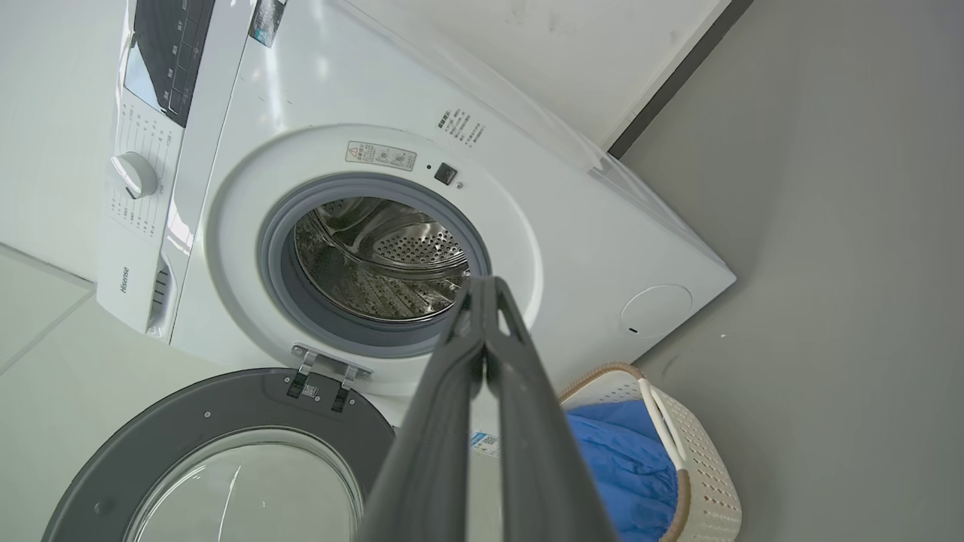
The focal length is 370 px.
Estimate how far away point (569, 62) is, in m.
0.909
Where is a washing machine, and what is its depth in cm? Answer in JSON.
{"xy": [343, 174], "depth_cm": 46.3}
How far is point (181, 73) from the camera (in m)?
0.384
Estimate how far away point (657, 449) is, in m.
0.463
